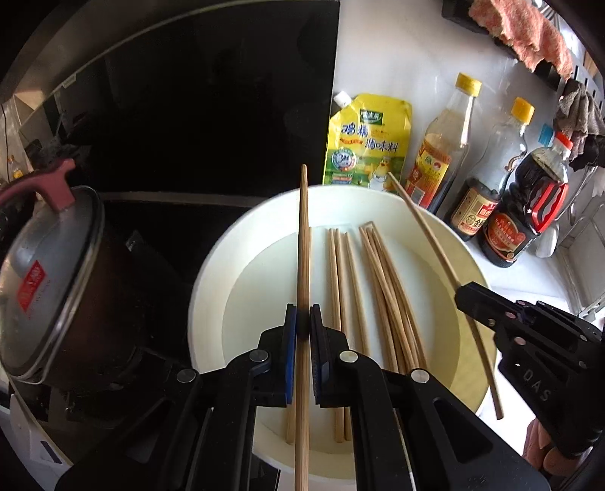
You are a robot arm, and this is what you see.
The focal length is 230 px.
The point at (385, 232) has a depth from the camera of 28.5 centimetres.
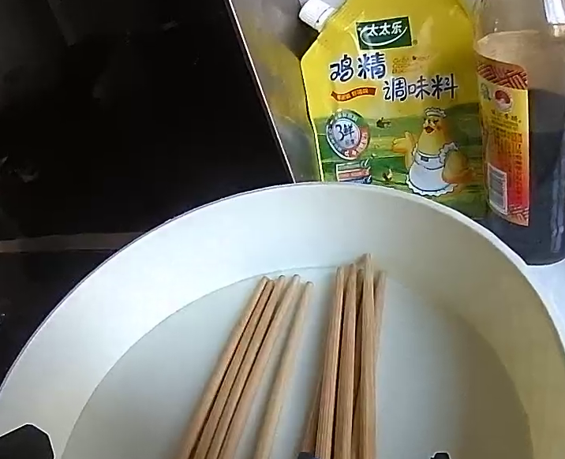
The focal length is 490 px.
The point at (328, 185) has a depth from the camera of 26.7 centimetres.
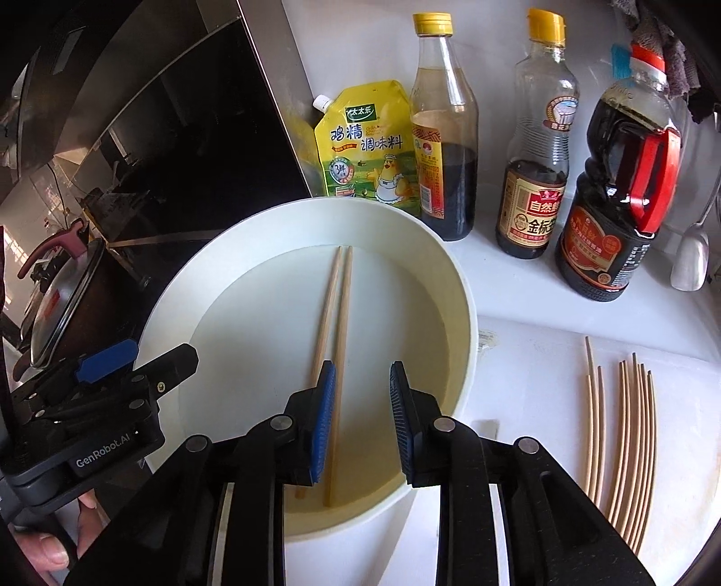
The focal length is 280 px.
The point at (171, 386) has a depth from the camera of 11.4 centimetres.
